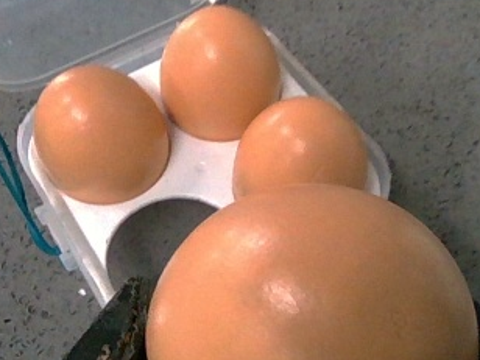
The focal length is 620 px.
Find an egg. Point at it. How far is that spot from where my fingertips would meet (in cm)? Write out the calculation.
Where the fingertips would meet: at (274, 298), depth ~ 10.0 cm
Egg: at (218, 72), depth ~ 19.9 cm
Forward = object depth - fingertip depth = 19.9 - 10.0 = 9.9 cm
Right of the fingertips ~ -1.0 cm
Down from the fingertips ~ -5.0 cm
Distance = sqrt(forward**2 + right**2 + down**2) = sqrt(9.9**2 + (-1.0)**2 + (-5.0)**2) = 11.1 cm
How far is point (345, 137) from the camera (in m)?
0.18
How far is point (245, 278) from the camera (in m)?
0.07
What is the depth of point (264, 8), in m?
0.29
